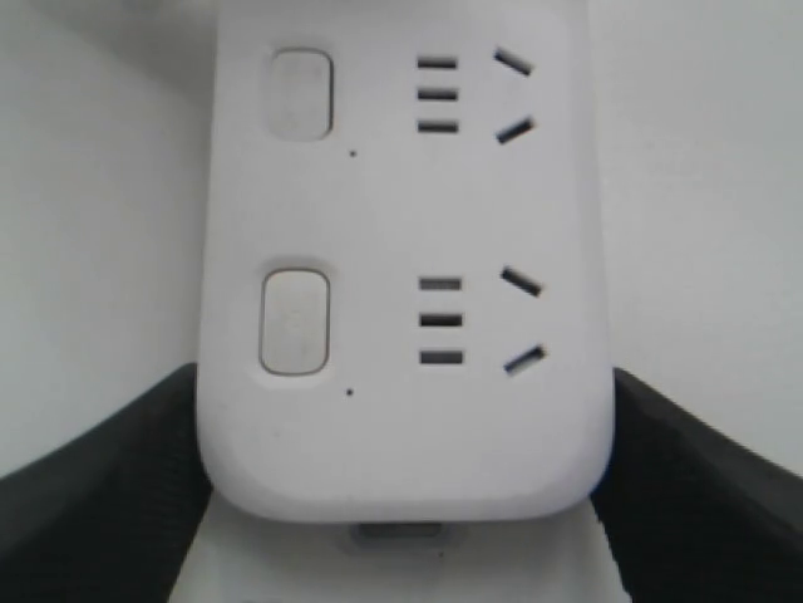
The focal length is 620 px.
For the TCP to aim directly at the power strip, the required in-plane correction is 0.1cm left and 4.1cm up.
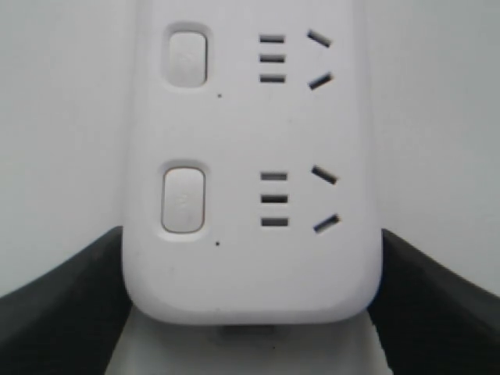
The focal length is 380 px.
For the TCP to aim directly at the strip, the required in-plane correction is 0.1cm left and 4.1cm up.
